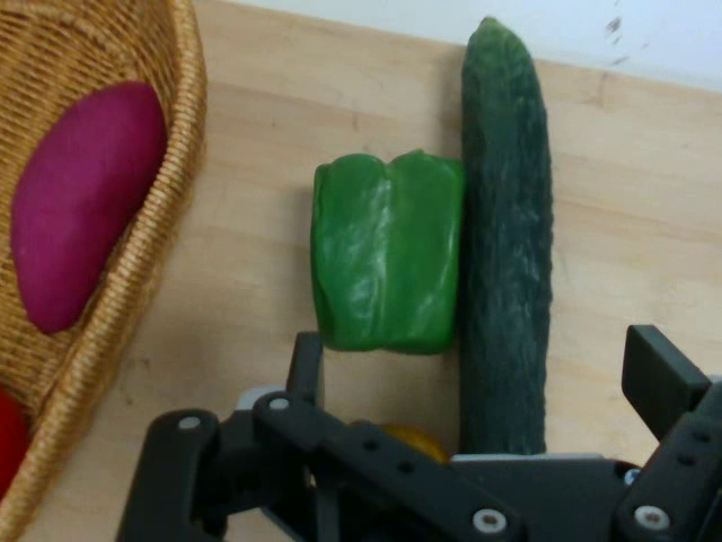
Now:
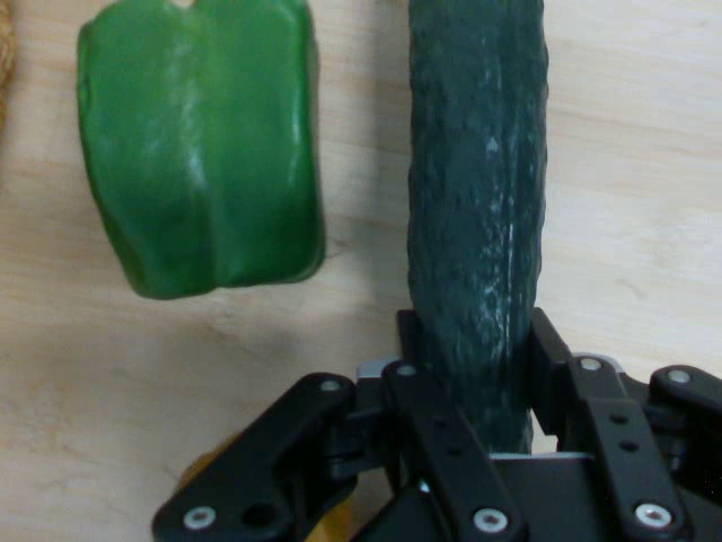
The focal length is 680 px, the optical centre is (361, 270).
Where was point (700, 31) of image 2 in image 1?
[684, 150]
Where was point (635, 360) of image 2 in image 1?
hidden
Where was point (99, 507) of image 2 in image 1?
hidden
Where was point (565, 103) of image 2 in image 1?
[582, 200]
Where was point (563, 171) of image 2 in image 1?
[581, 248]
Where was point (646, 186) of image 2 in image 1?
[645, 262]
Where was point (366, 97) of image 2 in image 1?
hidden
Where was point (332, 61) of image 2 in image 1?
hidden
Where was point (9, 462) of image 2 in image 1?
hidden
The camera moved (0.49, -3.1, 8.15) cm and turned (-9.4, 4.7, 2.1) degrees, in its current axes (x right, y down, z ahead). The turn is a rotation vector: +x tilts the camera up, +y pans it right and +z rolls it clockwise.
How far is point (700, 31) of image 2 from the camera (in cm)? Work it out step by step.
In image 1: (684, 150)
Lens distortion: small
Without the rotation = (684, 150) rotated by (9.4, -4.7, -2.1) degrees = (624, 26)
Parallax in x = 624 - 700 = -76 px
Pixels from centre = 624 - 361 = 263 px
Depth = (focal length × move right - pixels from centre × move ahead) / parallax = (680 × 0.49 - 263 × 8.15) / (-76) = (333.2 - 2143.45) / (-76) = -1810.25 / (-76) = 23.8 cm
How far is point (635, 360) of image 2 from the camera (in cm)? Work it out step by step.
In image 1: hidden, so can't triangulate
Depth by eye ≈ 23.1 cm
